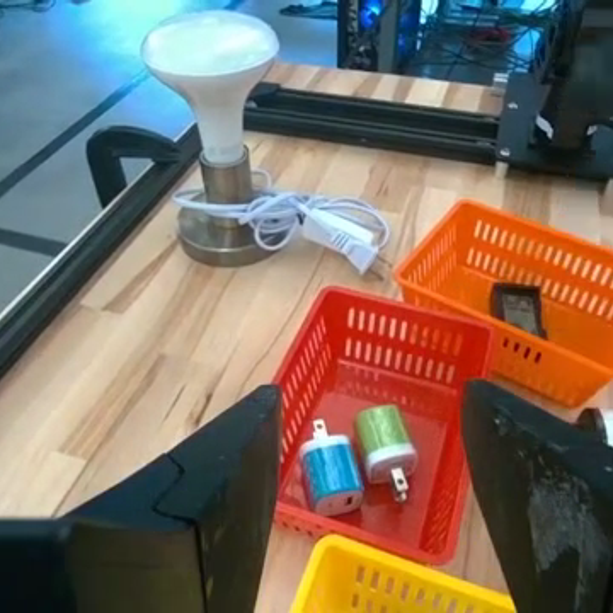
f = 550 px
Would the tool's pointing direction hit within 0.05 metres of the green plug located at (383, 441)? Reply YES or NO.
NO
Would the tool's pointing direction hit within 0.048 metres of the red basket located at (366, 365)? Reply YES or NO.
NO
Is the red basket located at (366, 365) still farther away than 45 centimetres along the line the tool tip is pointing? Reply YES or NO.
NO
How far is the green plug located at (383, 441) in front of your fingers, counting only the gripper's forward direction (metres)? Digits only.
0.169
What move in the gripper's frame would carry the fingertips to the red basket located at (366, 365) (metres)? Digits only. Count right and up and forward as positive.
[0.016, -0.108, 0.248]
